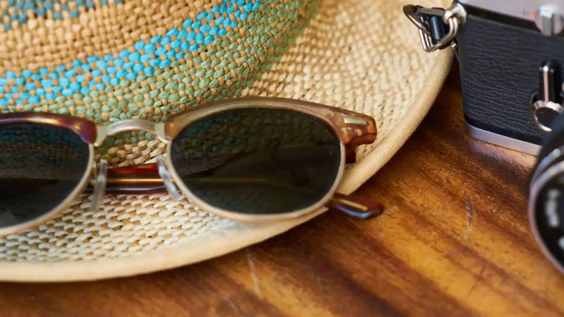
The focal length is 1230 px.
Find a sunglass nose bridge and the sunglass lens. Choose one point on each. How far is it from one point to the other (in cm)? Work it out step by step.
Sunglass nose bridge: at (129, 127), depth ≈ 35.5 cm
Sunglass lens: at (258, 160), depth ≈ 36.5 cm
Offset across the image ≈ 3.7 cm
Depth offset = 36.5 - 35.5 = 1.0 cm
Distance = √(offset across the image² + depth offset²) = √(3.7² + 1.0²) = 3.8 cm
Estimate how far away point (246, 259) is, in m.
0.360
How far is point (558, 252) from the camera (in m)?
0.336
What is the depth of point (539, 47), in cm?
35.1
